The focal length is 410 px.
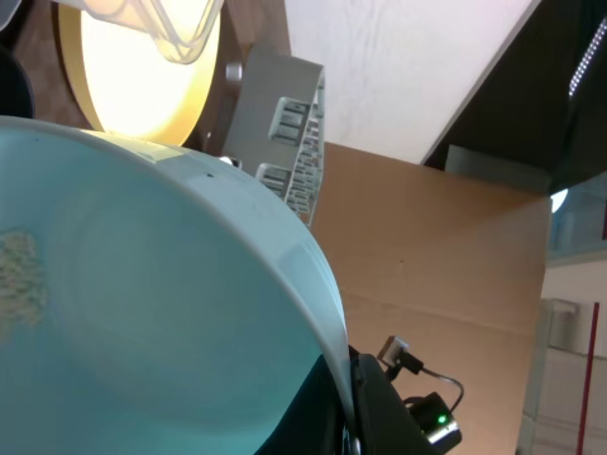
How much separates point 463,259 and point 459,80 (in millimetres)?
558

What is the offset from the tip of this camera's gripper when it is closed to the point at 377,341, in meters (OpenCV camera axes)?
(0.197, 0.281, 1.021)

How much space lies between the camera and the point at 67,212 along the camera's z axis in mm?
116

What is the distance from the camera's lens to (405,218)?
45.90 inches

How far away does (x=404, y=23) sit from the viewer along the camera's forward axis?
645 millimetres

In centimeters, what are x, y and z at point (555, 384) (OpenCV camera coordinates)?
(179.9, 112.5, 274.9)

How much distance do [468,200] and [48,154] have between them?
1202mm

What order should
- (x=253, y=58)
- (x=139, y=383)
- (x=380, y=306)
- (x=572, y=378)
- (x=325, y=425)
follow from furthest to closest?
1. (x=572, y=378)
2. (x=380, y=306)
3. (x=253, y=58)
4. (x=139, y=383)
5. (x=325, y=425)

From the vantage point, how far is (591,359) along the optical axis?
270.5 cm

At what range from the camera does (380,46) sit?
2.360 ft

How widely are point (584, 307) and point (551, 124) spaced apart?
2.329 meters

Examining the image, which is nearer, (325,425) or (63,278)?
(325,425)

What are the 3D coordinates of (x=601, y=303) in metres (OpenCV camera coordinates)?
(2.017, 0.519, 2.583)

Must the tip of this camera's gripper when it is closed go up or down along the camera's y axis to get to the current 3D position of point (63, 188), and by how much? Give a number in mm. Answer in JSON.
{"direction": "up", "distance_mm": 44}

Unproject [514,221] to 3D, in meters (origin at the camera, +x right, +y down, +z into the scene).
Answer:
(0.619, -0.017, 1.152)

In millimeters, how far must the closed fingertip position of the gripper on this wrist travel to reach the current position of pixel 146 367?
76

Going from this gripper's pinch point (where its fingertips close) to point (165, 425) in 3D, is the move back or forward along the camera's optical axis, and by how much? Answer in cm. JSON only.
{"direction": "forward", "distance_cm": 4.3}

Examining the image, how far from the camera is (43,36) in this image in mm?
225

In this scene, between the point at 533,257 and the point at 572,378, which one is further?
the point at 572,378

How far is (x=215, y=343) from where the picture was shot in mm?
135

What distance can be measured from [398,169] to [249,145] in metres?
0.748

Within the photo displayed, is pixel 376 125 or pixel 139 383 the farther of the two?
pixel 376 125

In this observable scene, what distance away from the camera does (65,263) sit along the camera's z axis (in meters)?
0.124

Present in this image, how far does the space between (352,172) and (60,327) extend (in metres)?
1.102

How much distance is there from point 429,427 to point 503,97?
2.592ft

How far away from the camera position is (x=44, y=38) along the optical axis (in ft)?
0.741

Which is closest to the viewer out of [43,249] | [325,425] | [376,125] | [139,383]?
[325,425]
